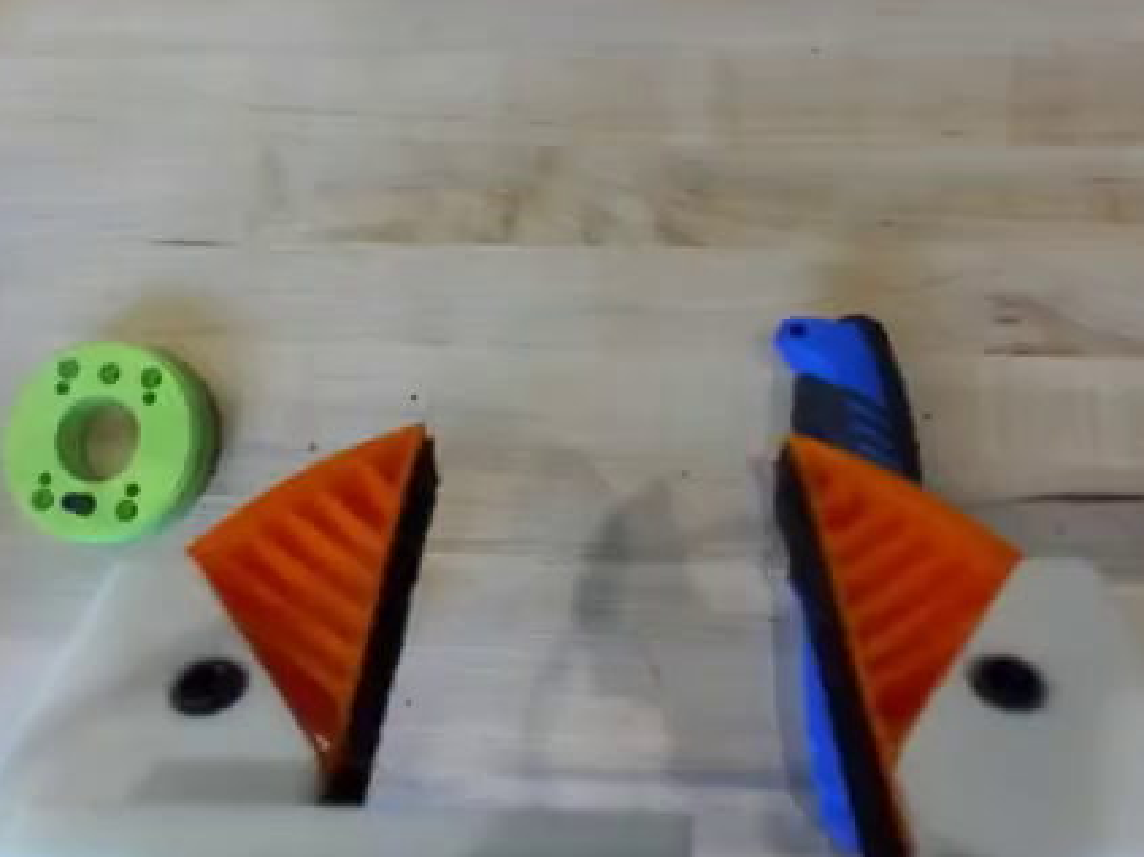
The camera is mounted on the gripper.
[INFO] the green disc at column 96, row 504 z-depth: 42.1 cm
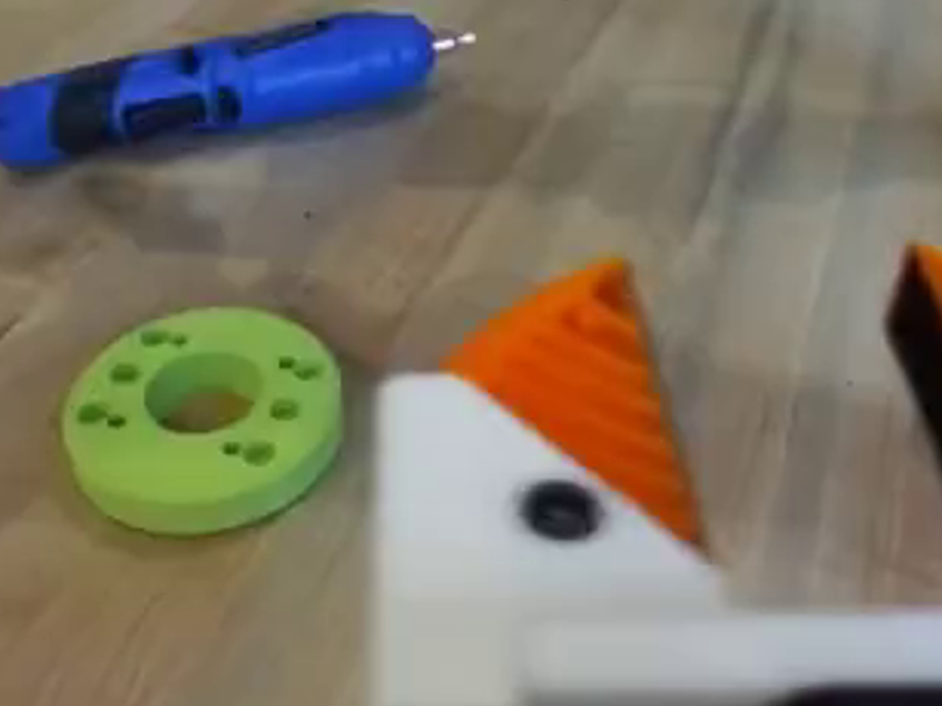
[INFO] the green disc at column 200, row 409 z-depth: 37.8 cm
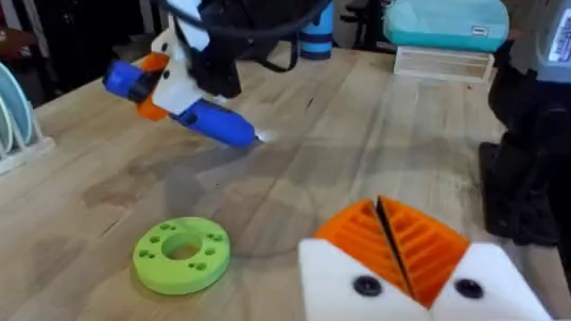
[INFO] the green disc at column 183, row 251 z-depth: 38.0 cm
